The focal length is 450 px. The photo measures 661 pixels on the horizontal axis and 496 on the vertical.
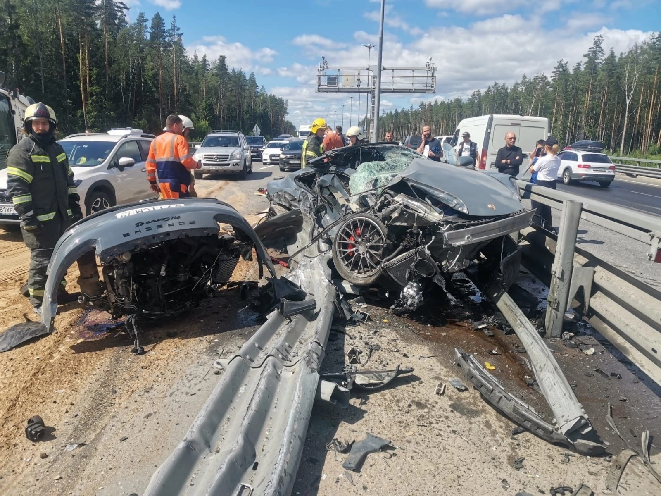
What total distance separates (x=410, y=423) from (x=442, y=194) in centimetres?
240

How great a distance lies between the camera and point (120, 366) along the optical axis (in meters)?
3.67

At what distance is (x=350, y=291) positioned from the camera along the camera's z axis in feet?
16.5

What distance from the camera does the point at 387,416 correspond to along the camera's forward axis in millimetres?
3104

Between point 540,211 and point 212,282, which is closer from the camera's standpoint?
point 212,282

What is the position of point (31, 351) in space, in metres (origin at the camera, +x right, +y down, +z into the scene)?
(-2.53, 0.87, 3.84)

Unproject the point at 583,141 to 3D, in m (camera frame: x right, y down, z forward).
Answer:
(18.43, -7.71, 33.06)

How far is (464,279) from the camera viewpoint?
6043mm

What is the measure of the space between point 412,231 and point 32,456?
3.43m

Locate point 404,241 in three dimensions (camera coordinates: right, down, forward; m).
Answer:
(0.74, -0.07, 4.56)

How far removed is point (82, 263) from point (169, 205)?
0.85 metres

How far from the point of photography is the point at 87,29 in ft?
130

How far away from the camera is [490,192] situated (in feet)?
15.9

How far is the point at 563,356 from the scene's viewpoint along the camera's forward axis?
407 cm

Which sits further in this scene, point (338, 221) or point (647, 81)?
point (647, 81)

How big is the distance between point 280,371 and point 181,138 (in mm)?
3696

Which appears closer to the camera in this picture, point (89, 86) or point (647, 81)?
point (89, 86)

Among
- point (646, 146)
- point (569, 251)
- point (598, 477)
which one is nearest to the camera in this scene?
point (598, 477)

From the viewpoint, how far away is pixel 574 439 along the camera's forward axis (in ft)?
9.18

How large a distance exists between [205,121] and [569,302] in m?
54.8

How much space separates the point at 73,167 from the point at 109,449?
7061 mm

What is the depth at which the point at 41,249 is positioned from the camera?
4645mm

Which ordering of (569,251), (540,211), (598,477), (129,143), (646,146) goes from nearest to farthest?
(598,477) < (569,251) < (540,211) < (129,143) < (646,146)
